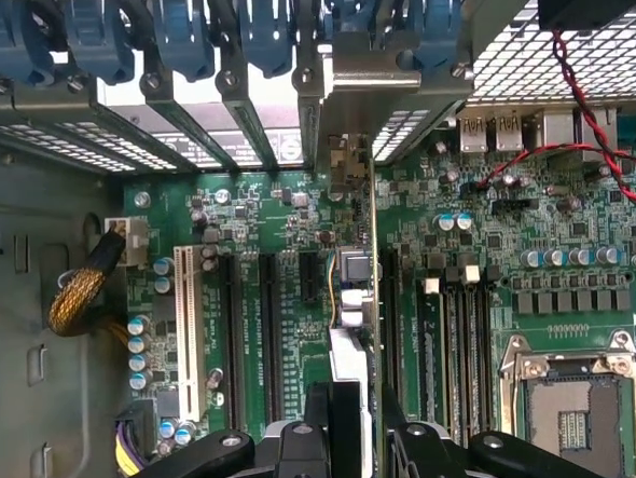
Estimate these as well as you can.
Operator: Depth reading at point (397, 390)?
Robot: around 0.219 metres
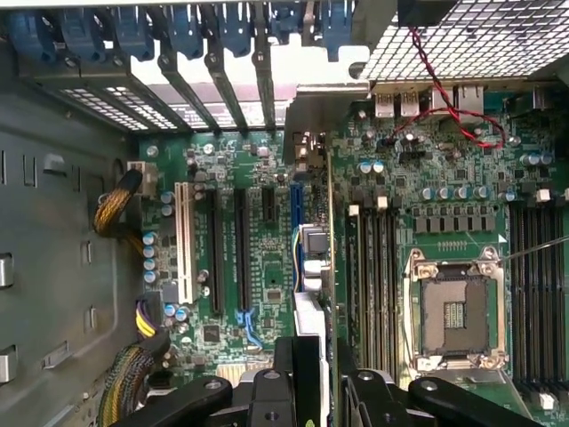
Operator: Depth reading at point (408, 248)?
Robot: around 0.261 metres
